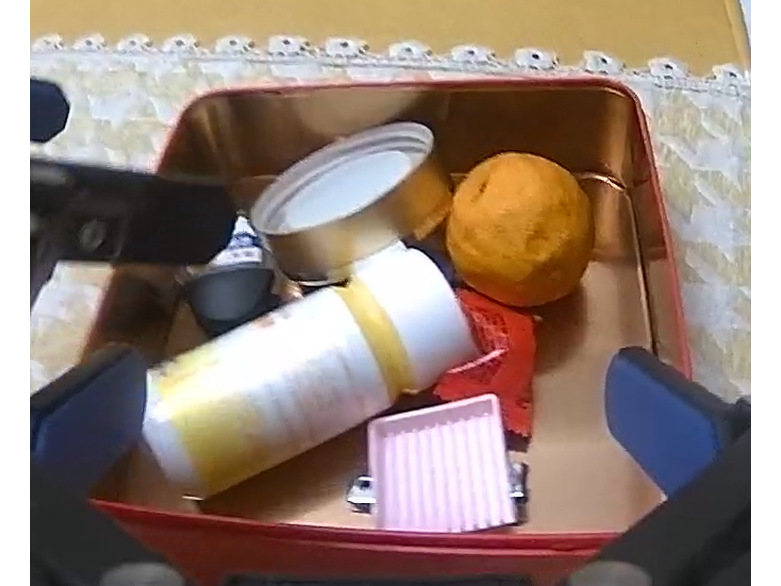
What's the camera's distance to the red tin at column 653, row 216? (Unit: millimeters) 259
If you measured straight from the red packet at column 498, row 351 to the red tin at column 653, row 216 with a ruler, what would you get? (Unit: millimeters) 70
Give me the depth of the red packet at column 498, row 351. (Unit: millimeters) 262
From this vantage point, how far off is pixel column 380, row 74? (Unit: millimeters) 411
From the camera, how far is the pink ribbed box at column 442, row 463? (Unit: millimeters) 248
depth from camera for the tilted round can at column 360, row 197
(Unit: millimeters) 285
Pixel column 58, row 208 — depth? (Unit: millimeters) 123
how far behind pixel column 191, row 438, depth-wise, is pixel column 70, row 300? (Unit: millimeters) 107
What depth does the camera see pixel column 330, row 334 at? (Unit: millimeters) 248
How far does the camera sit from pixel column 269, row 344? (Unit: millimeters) 248
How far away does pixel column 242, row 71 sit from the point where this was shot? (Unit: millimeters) 429
